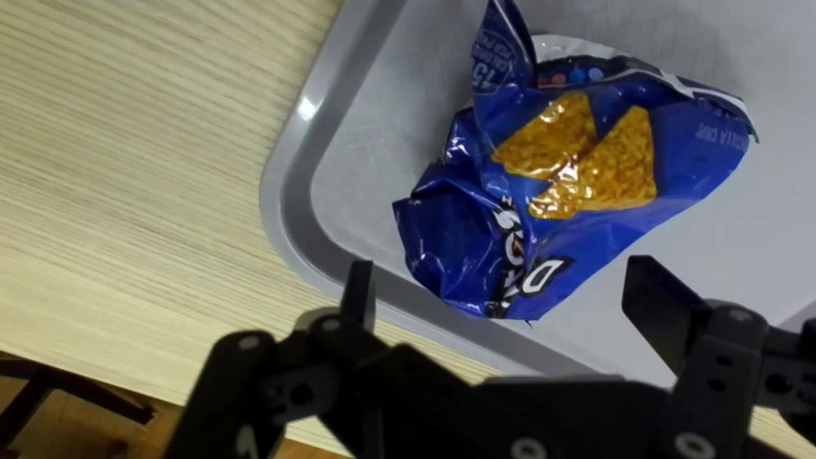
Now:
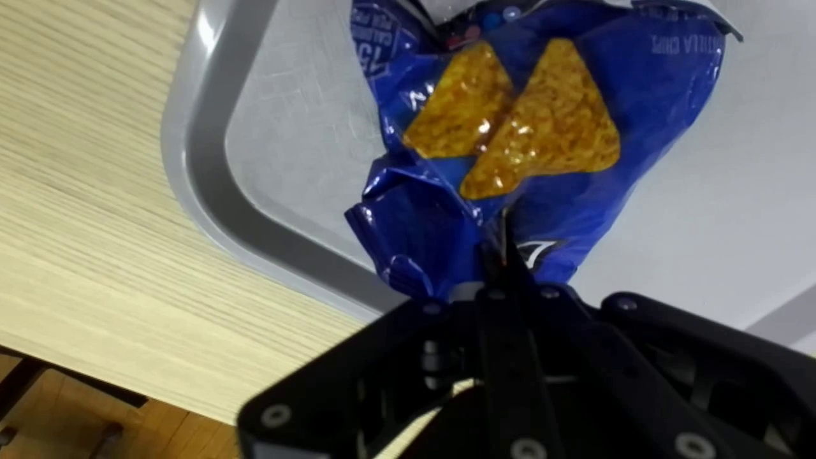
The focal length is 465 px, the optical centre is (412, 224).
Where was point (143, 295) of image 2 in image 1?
[218, 321]
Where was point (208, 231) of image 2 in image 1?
[295, 264]
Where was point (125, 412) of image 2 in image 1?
[131, 429]
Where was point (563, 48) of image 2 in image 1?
[640, 115]
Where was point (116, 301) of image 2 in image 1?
[192, 327]
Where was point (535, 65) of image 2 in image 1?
[616, 122]
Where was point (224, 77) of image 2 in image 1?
[321, 131]
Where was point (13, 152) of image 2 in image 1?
[111, 198]
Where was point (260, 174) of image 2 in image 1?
[341, 211]
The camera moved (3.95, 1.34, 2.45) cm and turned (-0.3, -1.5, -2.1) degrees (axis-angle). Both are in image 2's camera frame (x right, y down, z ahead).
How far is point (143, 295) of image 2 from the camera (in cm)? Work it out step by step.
In image 1: (218, 321)
Lens distortion: small
Corrected for the turn = (218, 321) rotated by (0.3, 1.5, 2.1) degrees = (229, 311)
Parallax in x = 229 - 143 = 86 px
Pixels from centre = 229 - 412 = -183 px
Depth = (focal length * move right - pixels from centre * move ahead) / parallax = (465 * 3.95 - (-183) * 2.45) / 86 = (1836.75 - (-448.35)) / 86 = 2285.1 / 86 = 26.6 cm
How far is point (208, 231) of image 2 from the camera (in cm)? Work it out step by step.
In image 1: (295, 264)
Lens distortion: small
Corrected for the turn = (295, 264) rotated by (0.3, 1.5, 2.1) degrees = (307, 257)
Parallax in x = 307 - 208 = 99 px
Pixels from centre = 307 - 412 = -105 px
Depth = (focal length * move right - pixels from centre * move ahead) / parallax = (465 * 3.95 - (-105) * 2.45) / 99 = (1836.75 - (-257.25)) / 99 = 2094 / 99 = 21.2 cm
